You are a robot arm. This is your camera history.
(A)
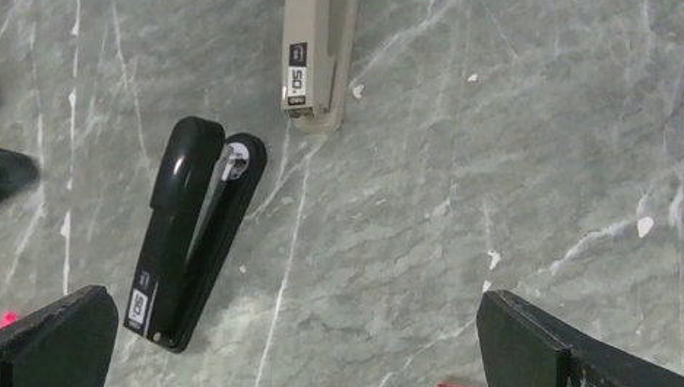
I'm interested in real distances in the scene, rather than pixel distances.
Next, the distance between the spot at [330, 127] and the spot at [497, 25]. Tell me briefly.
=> Roughly 12.2 centimetres in a straight line.
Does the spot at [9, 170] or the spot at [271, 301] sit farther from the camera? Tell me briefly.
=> The spot at [271, 301].
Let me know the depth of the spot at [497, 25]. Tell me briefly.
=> Somewhere near 40.1 centimetres.
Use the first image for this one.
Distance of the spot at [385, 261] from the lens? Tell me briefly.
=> Estimated at 38.1 centimetres.
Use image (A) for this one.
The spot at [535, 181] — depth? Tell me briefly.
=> It's 35.9 centimetres away.
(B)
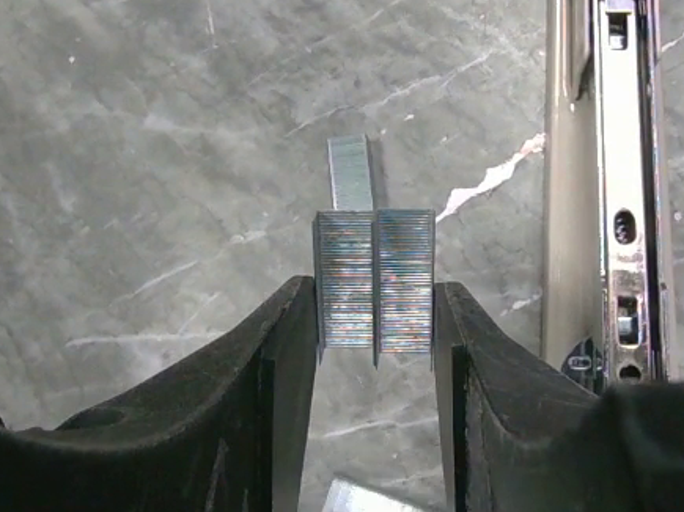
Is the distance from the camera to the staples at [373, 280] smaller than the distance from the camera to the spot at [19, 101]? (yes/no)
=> yes
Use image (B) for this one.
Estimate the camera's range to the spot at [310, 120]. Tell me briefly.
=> The spot at [310, 120] sits about 22.0 centimetres away.
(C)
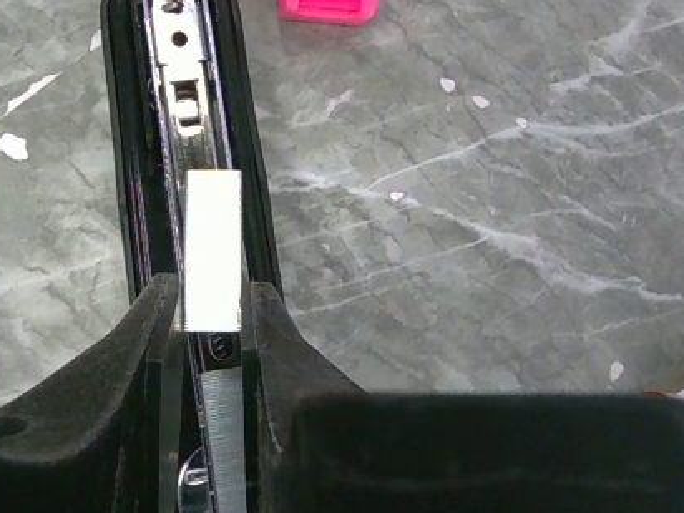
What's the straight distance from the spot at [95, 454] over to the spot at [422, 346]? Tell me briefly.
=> Approximately 15.0 centimetres.
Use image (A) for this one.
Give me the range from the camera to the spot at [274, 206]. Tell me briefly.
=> I'd estimate 42.7 centimetres.
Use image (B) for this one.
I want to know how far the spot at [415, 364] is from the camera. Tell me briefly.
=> Roughly 20.2 centimetres.
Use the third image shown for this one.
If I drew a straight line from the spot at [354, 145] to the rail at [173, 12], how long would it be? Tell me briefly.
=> Looks like 6.3 centimetres.
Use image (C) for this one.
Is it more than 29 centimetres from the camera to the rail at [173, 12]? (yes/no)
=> no
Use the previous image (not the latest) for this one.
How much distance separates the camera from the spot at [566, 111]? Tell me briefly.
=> The camera is 19.5 centimetres from the spot at [566, 111].
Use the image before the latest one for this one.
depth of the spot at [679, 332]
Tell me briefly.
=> 18.8 centimetres from the camera.
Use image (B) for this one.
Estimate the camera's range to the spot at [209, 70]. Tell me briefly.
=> About 23.0 centimetres from the camera.
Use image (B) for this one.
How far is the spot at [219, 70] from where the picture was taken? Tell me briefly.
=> Somewhere near 22.9 centimetres.
